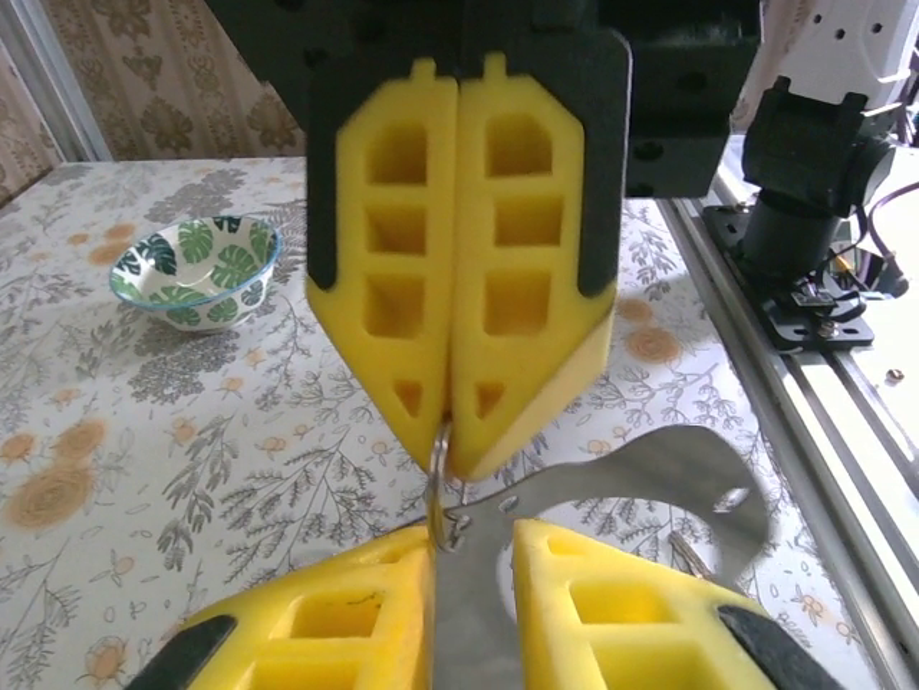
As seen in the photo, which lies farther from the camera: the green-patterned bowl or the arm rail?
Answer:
The green-patterned bowl, it's more distant.
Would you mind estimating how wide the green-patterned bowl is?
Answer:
I'd say 117 mm.
